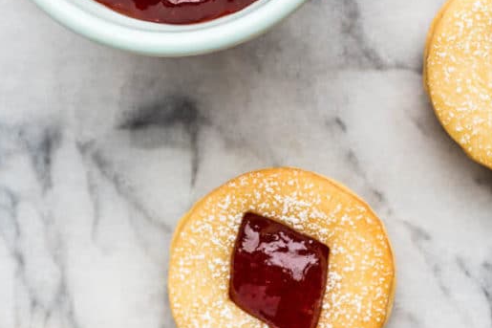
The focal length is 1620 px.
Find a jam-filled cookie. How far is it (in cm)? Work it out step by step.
Position in the image: (281, 277)
Edges: (169, 294), (393, 262)
Size in pixels = sqrt((393 - 169)^2 + (294 - 262)^2) = 226 px
Physical size: about 5.9 cm
Depth = focal length * physical size / size in pixels = 1620 * 5.9 / 226 = 42.3 cm
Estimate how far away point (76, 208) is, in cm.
43.6
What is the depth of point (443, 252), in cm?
43.8
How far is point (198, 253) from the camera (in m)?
0.42
